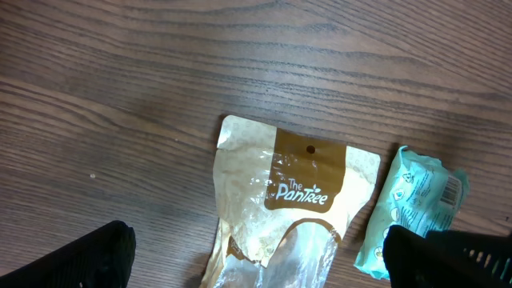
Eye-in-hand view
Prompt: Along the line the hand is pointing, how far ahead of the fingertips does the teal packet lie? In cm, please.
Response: Around 12.1 cm forward.

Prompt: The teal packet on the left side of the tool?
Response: No.

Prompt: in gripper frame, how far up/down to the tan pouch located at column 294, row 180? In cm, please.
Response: The gripper should go 4.4 cm down.

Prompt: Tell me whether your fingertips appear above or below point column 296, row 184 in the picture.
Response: In the picture, the fingertips are below point column 296, row 184.

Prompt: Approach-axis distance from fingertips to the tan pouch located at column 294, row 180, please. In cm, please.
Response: Around 10.3 cm to go.

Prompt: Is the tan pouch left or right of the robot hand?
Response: From what I can see, right.

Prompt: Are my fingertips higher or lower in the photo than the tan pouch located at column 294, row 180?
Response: The fingertips are lower in the photo.

